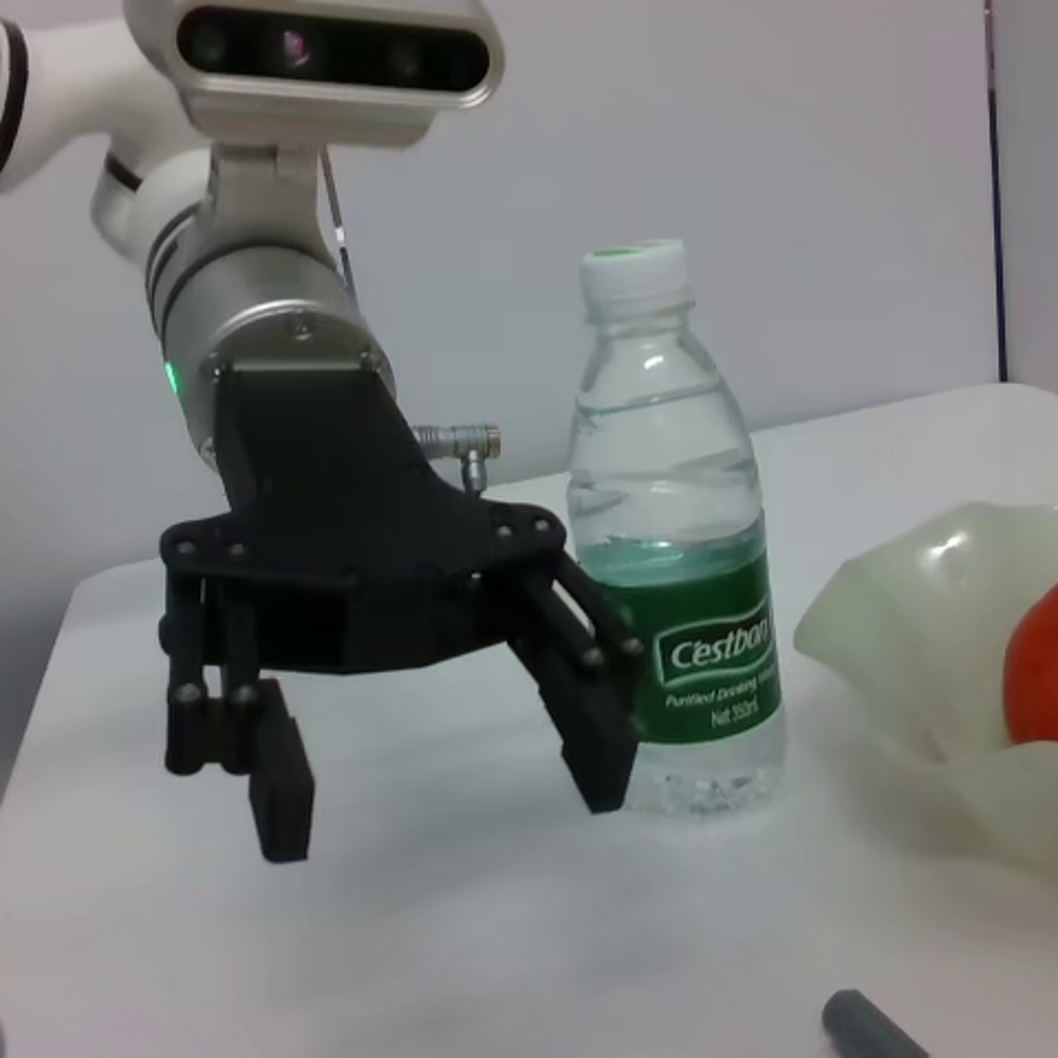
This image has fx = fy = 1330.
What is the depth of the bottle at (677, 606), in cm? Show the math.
Physical size ≈ 17.6 cm
Edges: (633, 246), (704, 815)
Apparent size = √((704 − 633)² + (815 − 246)²) = 573 px
Distance = focal length × physical size / apparent size = 1330 × 17.6 / 573 = 40.9 cm
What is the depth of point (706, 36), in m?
0.778
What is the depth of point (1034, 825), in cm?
34.8
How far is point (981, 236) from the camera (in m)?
0.838
